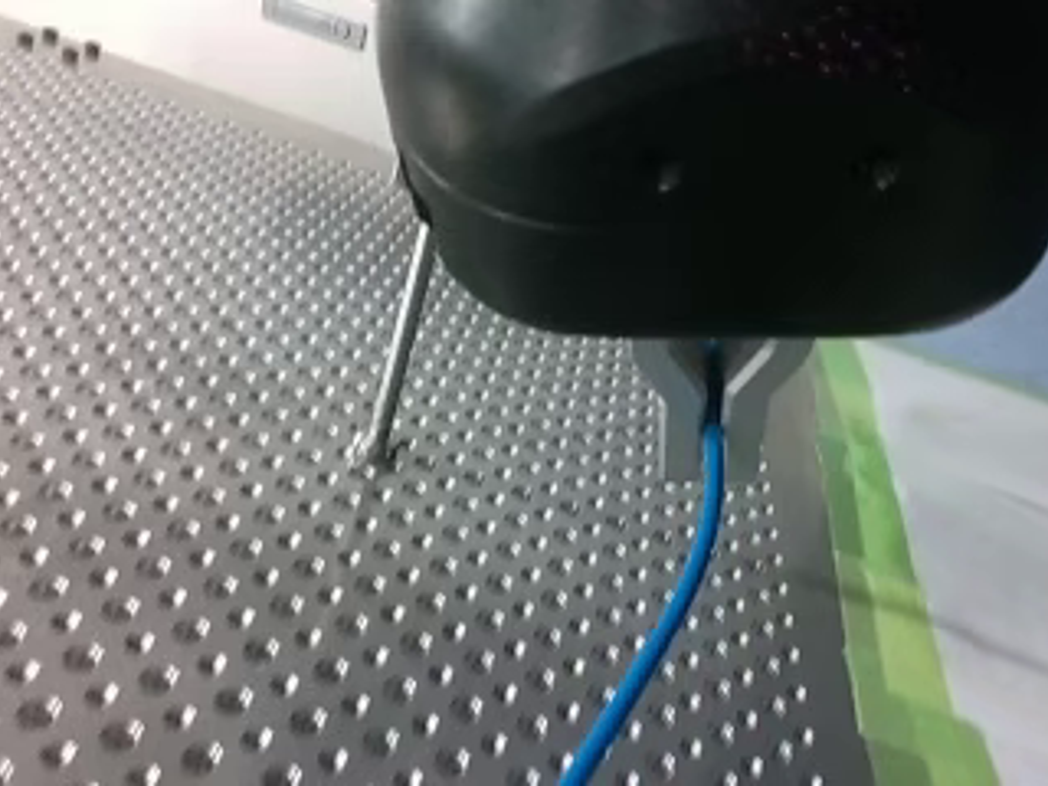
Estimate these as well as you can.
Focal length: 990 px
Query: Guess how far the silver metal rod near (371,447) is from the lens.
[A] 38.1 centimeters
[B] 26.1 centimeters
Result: A
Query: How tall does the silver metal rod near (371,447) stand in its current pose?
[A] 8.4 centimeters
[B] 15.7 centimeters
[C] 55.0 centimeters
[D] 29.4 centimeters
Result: A
